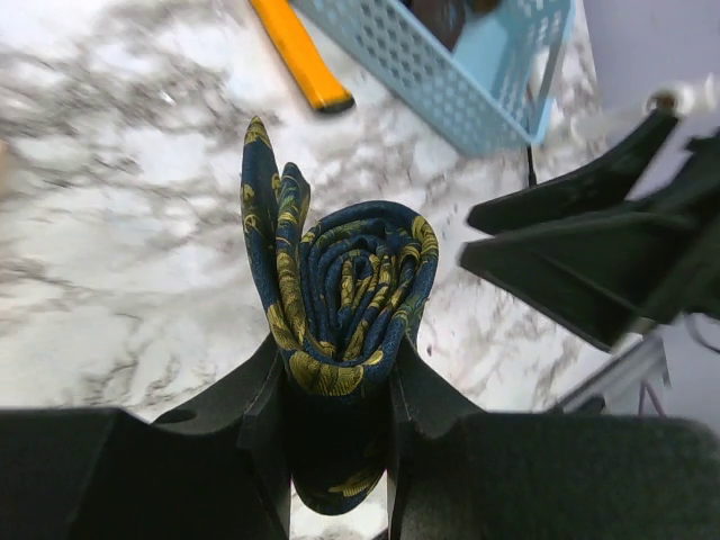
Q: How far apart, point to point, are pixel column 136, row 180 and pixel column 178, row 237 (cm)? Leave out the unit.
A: 4.7
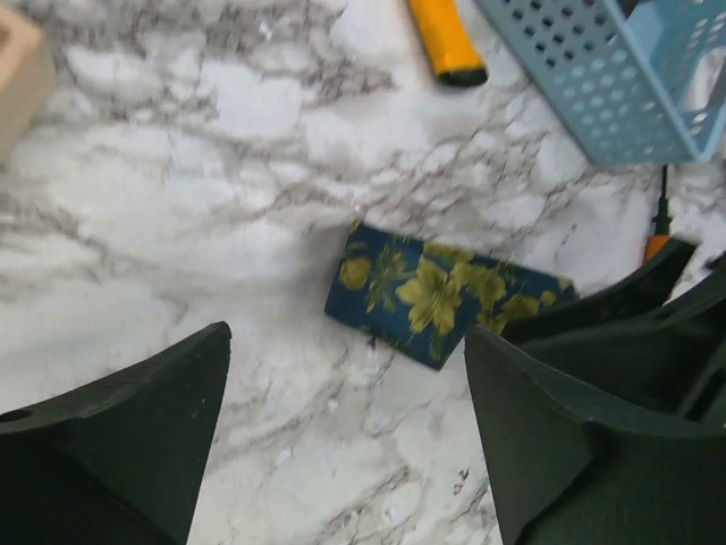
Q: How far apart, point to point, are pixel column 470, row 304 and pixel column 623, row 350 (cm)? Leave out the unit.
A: 8.1
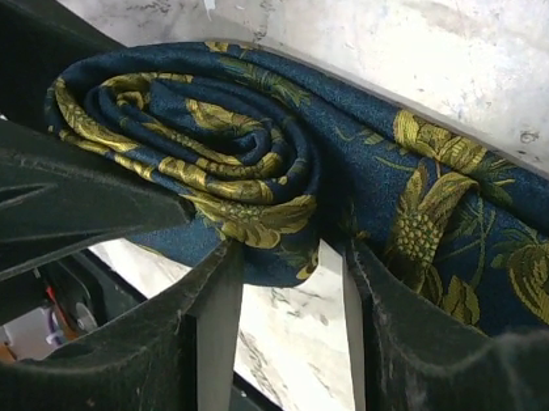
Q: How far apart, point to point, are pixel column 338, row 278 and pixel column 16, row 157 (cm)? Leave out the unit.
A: 10.3
